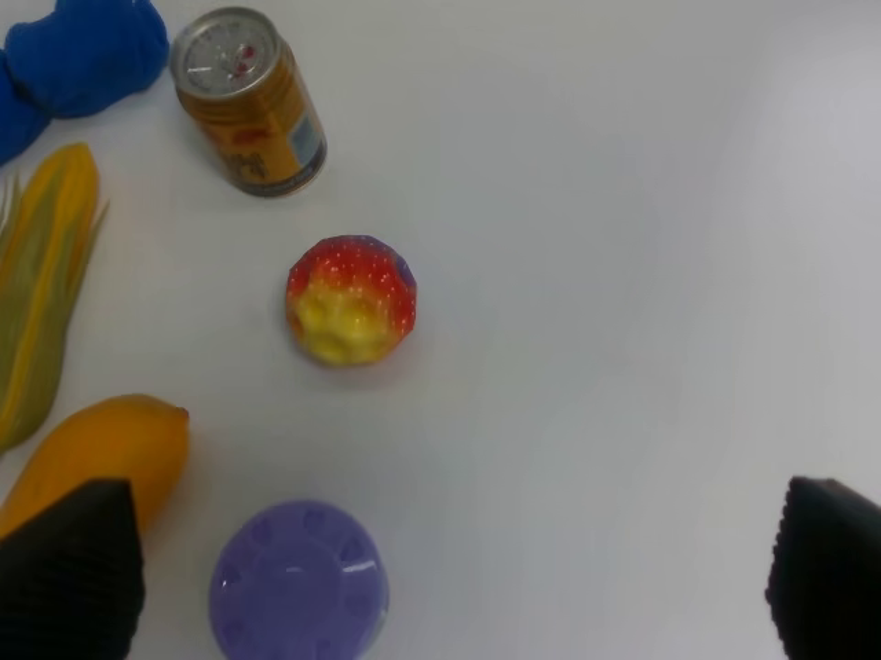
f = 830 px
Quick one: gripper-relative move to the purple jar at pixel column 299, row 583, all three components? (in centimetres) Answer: 5.9 cm left / 14.2 cm down / 16.8 cm forward
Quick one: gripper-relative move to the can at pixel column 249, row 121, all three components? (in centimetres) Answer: 9.7 cm left / 1.4 cm up / 32.7 cm forward
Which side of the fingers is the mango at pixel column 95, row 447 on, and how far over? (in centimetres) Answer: 15.5 cm left
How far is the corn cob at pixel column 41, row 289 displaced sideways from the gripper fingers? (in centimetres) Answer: 20.7 cm left
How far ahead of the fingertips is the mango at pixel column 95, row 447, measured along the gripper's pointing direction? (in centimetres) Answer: 22.5 cm
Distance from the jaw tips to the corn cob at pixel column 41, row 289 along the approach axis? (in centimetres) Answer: 30.9 cm
